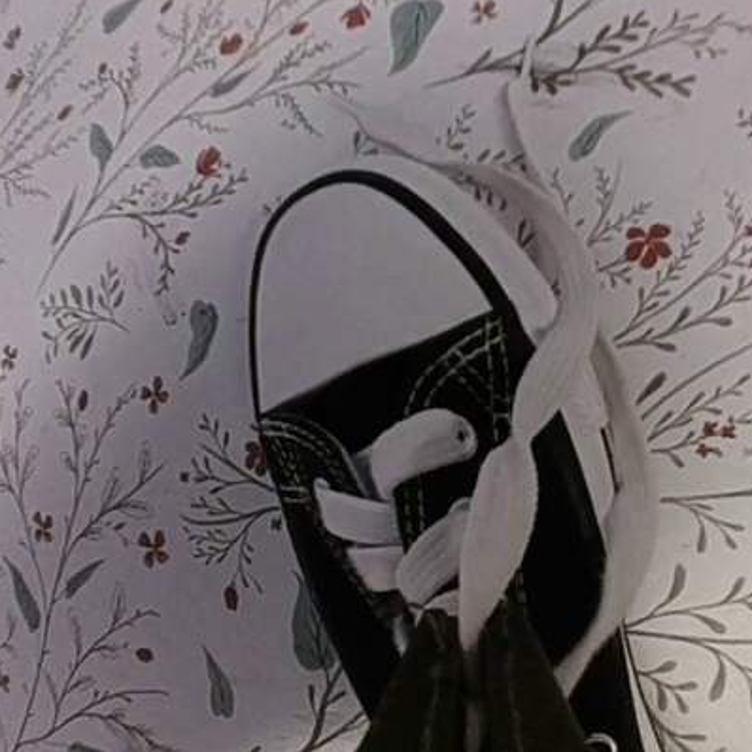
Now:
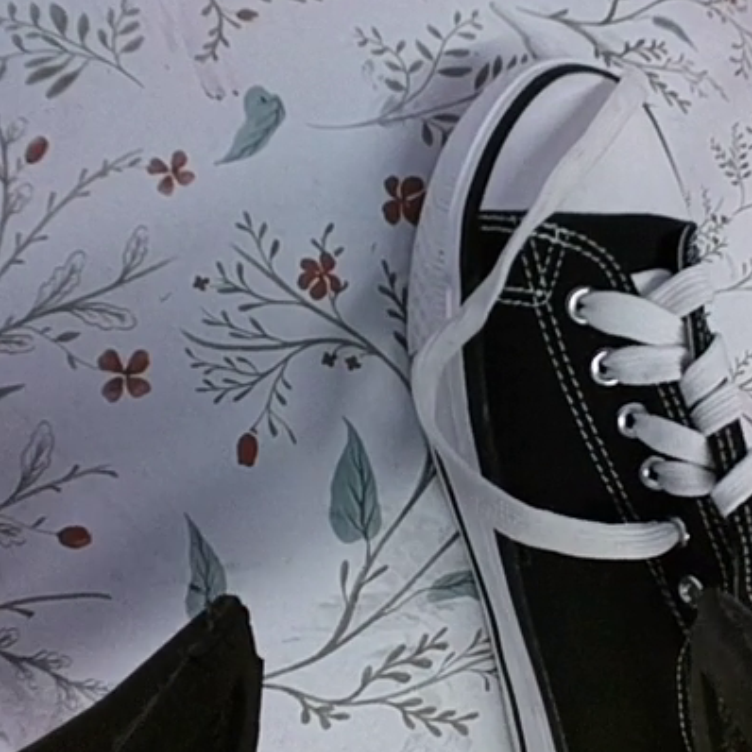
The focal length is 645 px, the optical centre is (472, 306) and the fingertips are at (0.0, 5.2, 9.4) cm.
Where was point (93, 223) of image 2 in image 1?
[120, 445]
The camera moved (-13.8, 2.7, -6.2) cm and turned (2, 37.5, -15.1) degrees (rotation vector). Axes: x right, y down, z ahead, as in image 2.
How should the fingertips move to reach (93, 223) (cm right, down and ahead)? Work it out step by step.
Same point in image 1: (120, 445)
Lens distortion: too large to triangulate
Estimated depth ~ 14.4 cm
Right of the camera ~ -9.6 cm
Down from the camera ~ -2.1 cm
From the fingertips = (right, down, depth) - fingertips = (-9.6, -2.1, 14.4) - (0.0, 5.2, 9.4) = (-9.6, -7.3, 5.0) cm
If I closed now, would that point be between the fingertips? no
